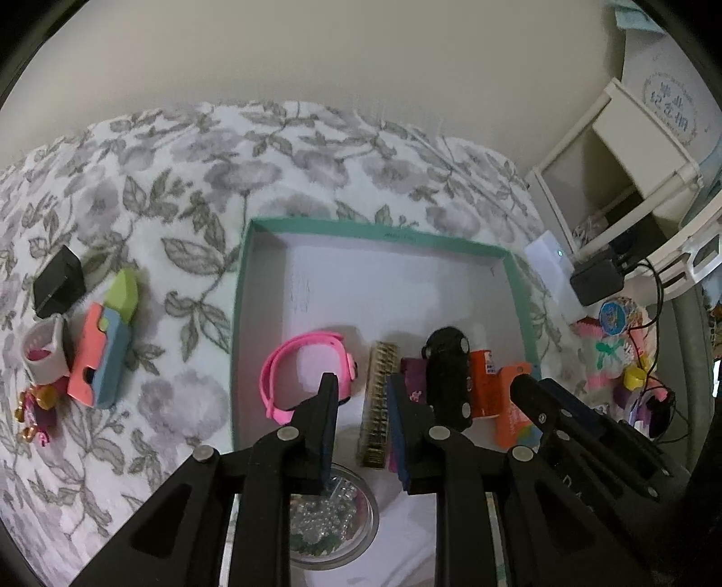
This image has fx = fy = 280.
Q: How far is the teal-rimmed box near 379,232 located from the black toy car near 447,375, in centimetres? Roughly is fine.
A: 11
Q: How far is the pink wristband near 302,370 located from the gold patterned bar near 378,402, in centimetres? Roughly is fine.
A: 5
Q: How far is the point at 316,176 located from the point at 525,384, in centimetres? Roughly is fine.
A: 24
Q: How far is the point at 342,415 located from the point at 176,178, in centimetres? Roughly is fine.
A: 25
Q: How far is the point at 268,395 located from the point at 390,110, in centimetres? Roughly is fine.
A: 38
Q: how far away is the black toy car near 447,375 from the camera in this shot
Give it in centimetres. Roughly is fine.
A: 18
